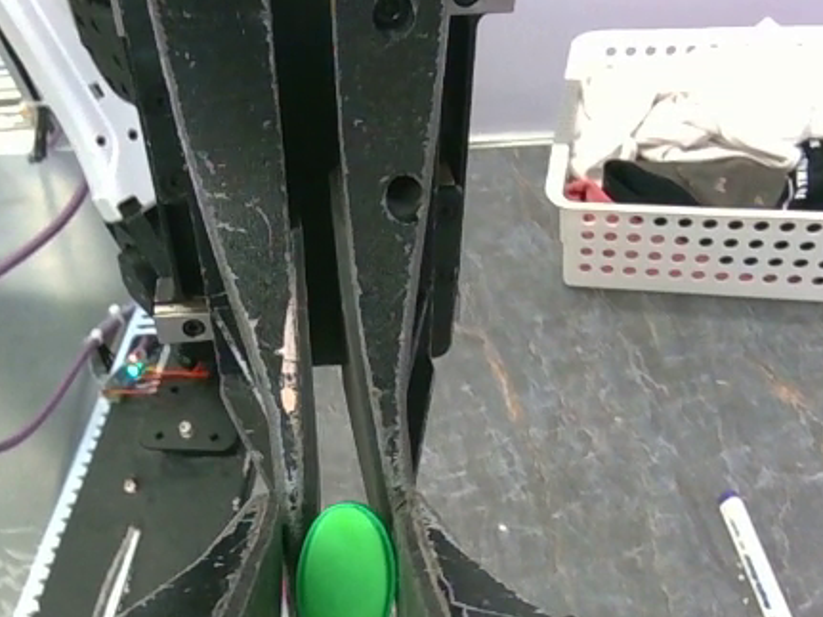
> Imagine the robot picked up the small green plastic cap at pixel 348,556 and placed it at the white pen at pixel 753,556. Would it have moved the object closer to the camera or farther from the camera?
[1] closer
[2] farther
[2] farther
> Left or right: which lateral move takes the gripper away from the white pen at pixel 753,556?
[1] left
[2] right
[1] left
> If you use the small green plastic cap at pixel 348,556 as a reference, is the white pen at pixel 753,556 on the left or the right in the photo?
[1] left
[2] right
[2] right
